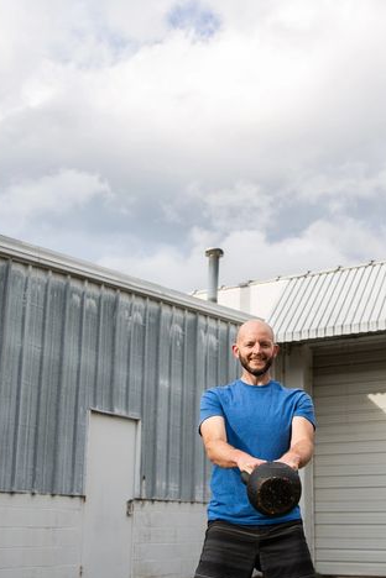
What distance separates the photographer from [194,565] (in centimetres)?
1078

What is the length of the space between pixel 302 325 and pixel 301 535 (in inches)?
384

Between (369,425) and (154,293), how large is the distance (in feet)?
15.1

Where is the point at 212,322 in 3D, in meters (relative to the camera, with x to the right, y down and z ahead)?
(0.29, 0.50, 11.93)

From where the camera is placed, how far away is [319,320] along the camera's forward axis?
41.8 ft

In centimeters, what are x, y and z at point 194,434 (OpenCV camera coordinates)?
(3, 200, 1120)

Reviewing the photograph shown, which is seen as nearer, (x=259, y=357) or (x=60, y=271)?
(x=259, y=357)

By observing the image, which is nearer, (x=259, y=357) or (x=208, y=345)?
(x=259, y=357)

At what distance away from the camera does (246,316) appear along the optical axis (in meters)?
12.5

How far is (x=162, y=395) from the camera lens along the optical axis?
35.4ft

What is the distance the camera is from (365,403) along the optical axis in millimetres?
13202

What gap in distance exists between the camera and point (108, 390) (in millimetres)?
9962

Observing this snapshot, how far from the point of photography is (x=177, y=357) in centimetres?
1115

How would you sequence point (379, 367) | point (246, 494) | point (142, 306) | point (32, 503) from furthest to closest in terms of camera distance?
point (379, 367) > point (142, 306) > point (32, 503) > point (246, 494)

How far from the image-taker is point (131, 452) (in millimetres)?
10204

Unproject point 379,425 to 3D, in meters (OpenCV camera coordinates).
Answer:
(3.02, 2.22, 13.00)

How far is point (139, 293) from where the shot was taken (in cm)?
1069

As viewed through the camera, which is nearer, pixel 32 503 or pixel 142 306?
pixel 32 503

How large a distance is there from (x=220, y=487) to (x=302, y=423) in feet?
1.40

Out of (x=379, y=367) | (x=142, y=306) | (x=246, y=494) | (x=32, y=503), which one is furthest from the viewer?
(x=379, y=367)

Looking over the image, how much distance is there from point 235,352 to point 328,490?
406 inches

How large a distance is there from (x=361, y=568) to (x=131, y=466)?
4.85 m

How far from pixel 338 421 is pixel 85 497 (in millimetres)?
5409
